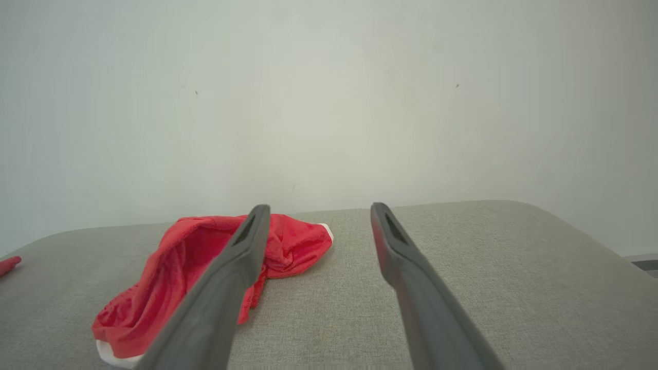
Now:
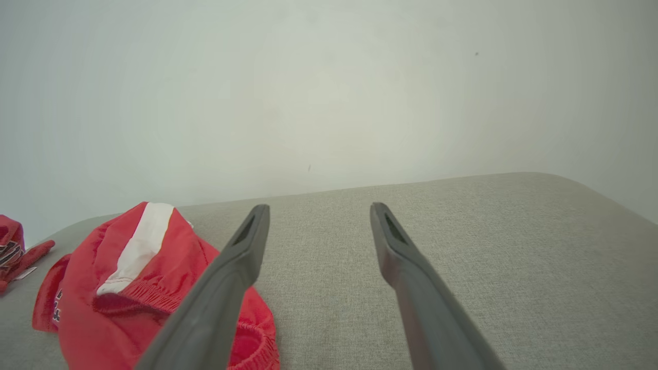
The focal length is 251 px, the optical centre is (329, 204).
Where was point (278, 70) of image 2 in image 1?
[264, 92]
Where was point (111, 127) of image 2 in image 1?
[91, 138]
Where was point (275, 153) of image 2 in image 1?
[258, 172]
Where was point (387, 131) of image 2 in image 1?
[370, 155]
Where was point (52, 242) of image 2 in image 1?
[18, 258]
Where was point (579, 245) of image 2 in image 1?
[546, 278]
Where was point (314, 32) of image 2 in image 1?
[301, 58]
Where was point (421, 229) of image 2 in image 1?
hidden
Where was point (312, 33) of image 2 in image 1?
[299, 58]
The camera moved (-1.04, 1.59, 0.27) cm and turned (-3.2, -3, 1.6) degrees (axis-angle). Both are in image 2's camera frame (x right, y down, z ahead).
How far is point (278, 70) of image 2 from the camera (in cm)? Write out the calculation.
Match in image 1: (264, 92)
Lens distortion: small
With the camera's turn undone = (264, 92) rotated by (3.2, 3, -1.6) degrees = (273, 78)
Disparity in y = 78 - 70 = 8 px, too small to triangulate
Estimated depth ≈ 54.0 cm
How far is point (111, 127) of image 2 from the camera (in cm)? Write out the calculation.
Match in image 1: (91, 138)
Lens distortion: too large to triangulate
Estimated depth ≈ 63.2 cm
